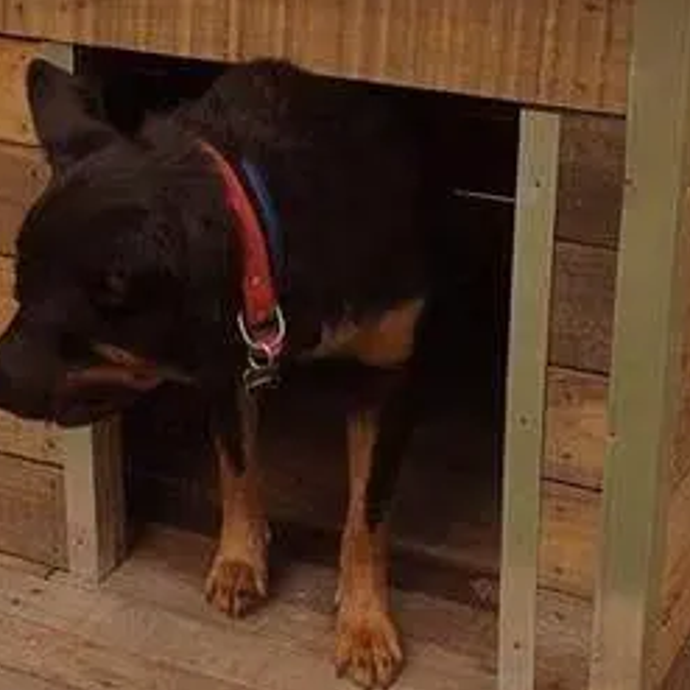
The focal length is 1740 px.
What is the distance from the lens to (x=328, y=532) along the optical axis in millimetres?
3463

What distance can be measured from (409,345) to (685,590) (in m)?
0.61

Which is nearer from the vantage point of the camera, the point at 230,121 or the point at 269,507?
the point at 230,121

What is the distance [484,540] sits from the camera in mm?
3442

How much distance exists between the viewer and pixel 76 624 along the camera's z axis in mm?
3070

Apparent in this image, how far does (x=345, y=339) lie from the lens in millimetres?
2797

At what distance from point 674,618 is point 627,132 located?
0.90 m

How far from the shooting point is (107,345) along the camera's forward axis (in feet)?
8.05

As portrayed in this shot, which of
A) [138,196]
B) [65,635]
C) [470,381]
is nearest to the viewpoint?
[138,196]

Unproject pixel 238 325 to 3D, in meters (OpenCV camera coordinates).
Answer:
(-0.15, -0.03, 2.51)

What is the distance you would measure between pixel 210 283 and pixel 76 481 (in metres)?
0.79

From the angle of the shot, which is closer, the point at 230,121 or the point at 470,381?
the point at 230,121

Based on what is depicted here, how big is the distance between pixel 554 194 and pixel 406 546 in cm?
109

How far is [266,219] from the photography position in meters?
2.56

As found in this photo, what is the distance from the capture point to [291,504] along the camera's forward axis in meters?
3.58

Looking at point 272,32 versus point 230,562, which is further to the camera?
point 230,562

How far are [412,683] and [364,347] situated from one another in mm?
567

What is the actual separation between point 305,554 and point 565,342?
3.07ft

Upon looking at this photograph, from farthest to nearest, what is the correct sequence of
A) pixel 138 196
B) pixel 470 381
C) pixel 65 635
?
pixel 470 381, pixel 65 635, pixel 138 196

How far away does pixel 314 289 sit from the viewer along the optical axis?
2.65 meters

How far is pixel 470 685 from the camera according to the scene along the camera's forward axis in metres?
2.95

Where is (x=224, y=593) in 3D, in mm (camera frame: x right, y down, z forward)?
(-216, 445, 3130)

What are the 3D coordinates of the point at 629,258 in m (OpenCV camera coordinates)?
(0.40, -0.12, 2.49)
